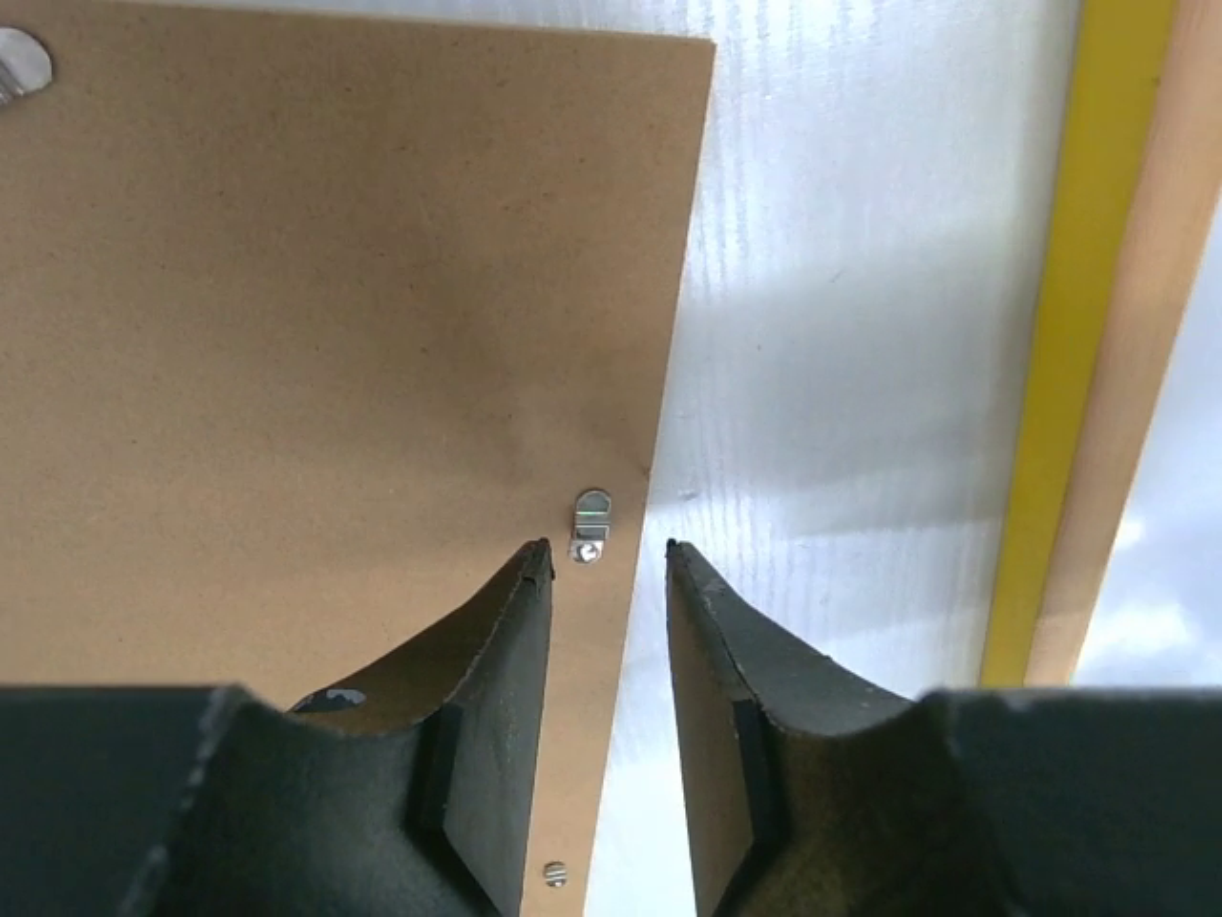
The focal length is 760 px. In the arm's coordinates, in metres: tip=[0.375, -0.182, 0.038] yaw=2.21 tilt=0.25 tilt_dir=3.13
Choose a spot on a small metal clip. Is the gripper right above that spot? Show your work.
Small metal clip: pixel (592, 514)
Where the gripper would land: (591, 485)
Offset right in the image ≈ 0.000 m
Offset up in the image ≈ -0.009 m
Image right, in the arm's axes = (cos(yaw), sin(yaw)) = (cos(2.21), sin(2.21)) = (-0.597, 0.803)
Image up, in the arm's axes = (-sin(yaw), cos(yaw)) = (-0.803, -0.597)
Move = offset right · image right + offset up · image up = 0.000 · (-0.597, 0.803) + (-0.009) · (-0.803, -0.597) = (0.007, 0.005) m
Target = tip + move = (0.375, -0.182) + (0.007, 0.005) = (0.382, -0.177) m
Length of the move = √(0.007² + 0.005²) = 0.009 m
Lined up (within 0.02 m)? 0.009 < 0.02, so yes
